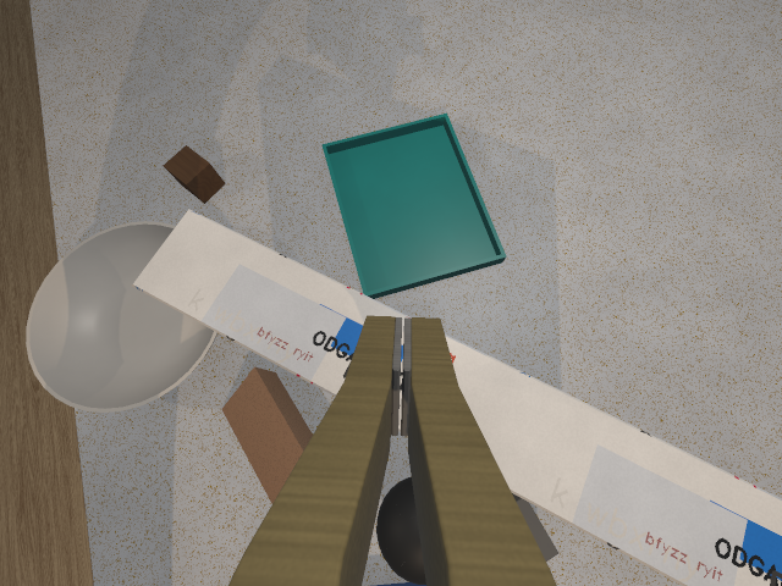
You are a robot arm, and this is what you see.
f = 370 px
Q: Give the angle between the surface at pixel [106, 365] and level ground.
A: 37°
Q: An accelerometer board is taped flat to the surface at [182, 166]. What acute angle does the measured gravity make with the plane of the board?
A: 90°
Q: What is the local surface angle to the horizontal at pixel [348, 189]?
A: 0°
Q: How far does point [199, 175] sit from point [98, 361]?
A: 0.196 m
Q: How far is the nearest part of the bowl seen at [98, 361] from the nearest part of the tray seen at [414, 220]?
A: 0.117 m
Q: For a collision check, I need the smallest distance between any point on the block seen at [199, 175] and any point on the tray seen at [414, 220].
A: 0.111 m
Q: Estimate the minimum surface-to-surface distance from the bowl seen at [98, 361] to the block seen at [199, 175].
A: 0.047 m
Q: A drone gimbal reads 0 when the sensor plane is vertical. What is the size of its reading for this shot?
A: 73°
